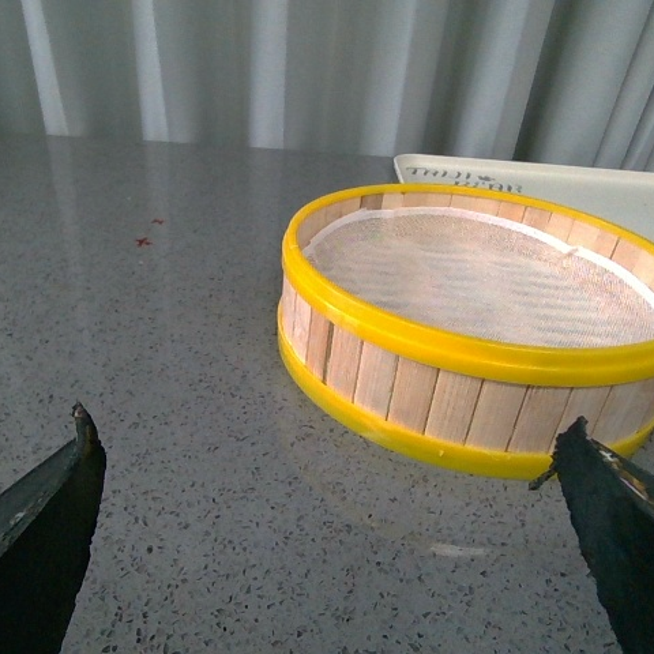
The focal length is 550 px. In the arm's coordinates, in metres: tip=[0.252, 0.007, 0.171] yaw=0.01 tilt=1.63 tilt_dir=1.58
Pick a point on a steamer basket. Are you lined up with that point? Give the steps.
Steamer basket: at (483, 357)
Going straight down, the gripper lands: below the picture
Error right in the picture ≈ 0.074 m
Error up in the picture ≈ 0.105 m
Picture right, in the arm's axes = (cos(yaw), sin(yaw)) = (cos(0.01), sin(0.01)) = (1.000, 0.010)
Picture up, in the arm's axes = (-sin(yaw), cos(yaw)) = (-0.010, 1.000)
Move = error right × picture right + error up × picture up = 0.074 × (1.000, 0.010) + 0.105 × (-0.010, 1.000) = (0.073, 0.106) m
Target = tip + move = (0.252, 0.007) + (0.073, 0.106) = (0.325, 0.113) m
Length of the move = √(0.073² + 0.106²) = 0.129 m
Lined up (within 0.02 m)? 0.129 ≥ 0.02, so no
